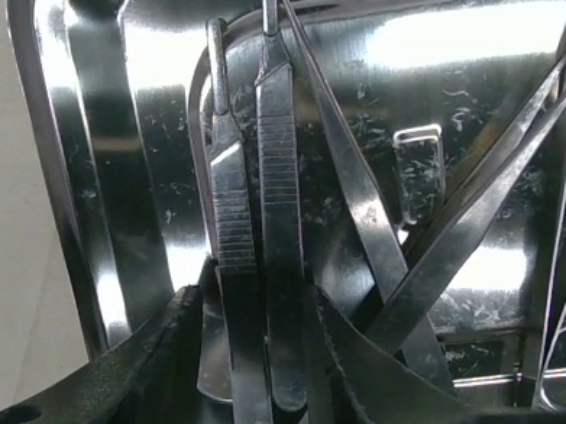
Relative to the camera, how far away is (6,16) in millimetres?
140

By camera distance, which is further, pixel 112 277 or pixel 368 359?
pixel 112 277

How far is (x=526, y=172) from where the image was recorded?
0.461ft

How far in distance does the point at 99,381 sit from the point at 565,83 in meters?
0.122

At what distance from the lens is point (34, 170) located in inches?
5.92

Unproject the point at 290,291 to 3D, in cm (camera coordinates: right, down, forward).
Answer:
(0.2, 2.0, 14.4)

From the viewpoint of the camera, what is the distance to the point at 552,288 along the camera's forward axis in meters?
0.147

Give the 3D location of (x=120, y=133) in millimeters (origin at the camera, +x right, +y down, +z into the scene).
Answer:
(-42, -20, 145)

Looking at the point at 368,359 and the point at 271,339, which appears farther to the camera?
the point at 271,339

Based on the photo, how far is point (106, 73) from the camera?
140 millimetres

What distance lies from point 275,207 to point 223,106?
1.11 inches

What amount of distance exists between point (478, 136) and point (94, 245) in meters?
0.103

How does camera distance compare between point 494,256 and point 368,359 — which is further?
point 494,256

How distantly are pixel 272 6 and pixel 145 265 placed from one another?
0.075 m

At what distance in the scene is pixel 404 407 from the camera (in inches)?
2.88

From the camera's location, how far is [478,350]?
15.3 cm

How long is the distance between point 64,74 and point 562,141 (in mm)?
125

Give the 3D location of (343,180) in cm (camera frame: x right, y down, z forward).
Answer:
(1.5, -0.8, 14.4)

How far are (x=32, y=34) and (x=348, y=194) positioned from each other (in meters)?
0.088

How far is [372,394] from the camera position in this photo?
3.10 inches

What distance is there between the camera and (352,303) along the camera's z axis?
6.01 inches
